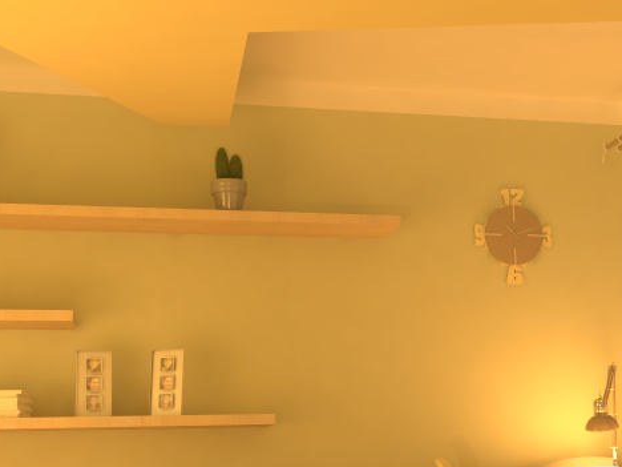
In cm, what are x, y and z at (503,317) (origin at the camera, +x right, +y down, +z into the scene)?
(84, 37, 513)

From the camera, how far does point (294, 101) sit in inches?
203

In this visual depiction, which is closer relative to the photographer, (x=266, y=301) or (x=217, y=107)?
(x=217, y=107)

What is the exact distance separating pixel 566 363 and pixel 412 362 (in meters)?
0.71

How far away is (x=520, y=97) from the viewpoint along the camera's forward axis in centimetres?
533

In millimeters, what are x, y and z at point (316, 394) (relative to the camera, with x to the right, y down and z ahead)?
(24, 673, 4927)

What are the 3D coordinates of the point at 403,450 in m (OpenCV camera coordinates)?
(0.39, 0.92, 4.94)

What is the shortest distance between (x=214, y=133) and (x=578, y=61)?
1549 millimetres

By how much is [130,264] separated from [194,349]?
0.43 m

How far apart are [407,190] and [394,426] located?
1.03m

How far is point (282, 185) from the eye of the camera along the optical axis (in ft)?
16.7

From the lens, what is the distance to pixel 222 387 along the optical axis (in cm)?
487

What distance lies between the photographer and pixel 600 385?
16.9 feet

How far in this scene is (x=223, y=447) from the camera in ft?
15.8

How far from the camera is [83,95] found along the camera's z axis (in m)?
5.02

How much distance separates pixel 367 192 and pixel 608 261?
1147mm

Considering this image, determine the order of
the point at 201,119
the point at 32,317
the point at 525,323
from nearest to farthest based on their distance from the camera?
the point at 32,317, the point at 201,119, the point at 525,323

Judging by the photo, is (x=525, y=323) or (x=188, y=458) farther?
(x=525, y=323)

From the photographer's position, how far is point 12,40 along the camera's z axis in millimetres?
3984

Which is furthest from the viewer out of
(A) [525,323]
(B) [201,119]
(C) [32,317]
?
(A) [525,323]

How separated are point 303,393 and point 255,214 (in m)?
0.78

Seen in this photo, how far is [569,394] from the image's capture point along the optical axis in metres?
5.11
